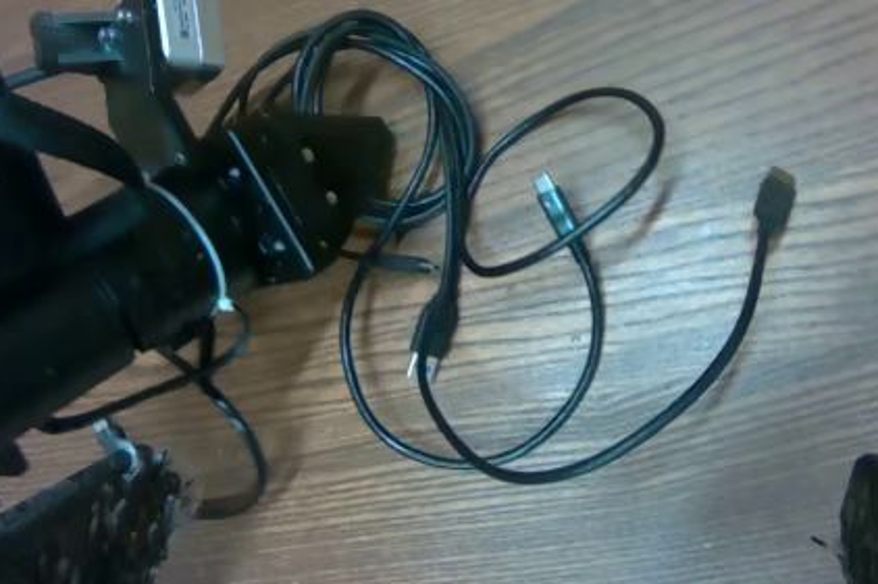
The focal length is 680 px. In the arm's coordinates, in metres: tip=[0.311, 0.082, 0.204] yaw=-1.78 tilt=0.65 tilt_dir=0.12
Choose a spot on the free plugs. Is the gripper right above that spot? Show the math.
Free plugs: pixel (777, 186)
Going straight down, the gripper lands at: (635, 399)
Error right in the picture ~ 0.064 m
Error up in the picture ~ 0.093 m
Picture right, in the arm's axes = (cos(yaw), sin(yaw)) = (cos(-1.78), sin(-1.78)) = (-0.208, -0.978)
Picture up, in the arm's axes = (-sin(yaw), cos(yaw)) = (0.978, -0.208)
Move = error right * picture right + error up * picture up = 0.064 * (-0.208, -0.978) + 0.093 * (0.978, -0.208) = (0.078, -0.082) m
New position = tip + move = (0.311, 0.082) + (0.078, -0.082) = (0.389, 0.000) m
Distance to move = sqrt(0.078**2 + (-0.082)**2) = 0.113 m
Lined up (within 0.02 m)? 0.113 >= 0.02, so no
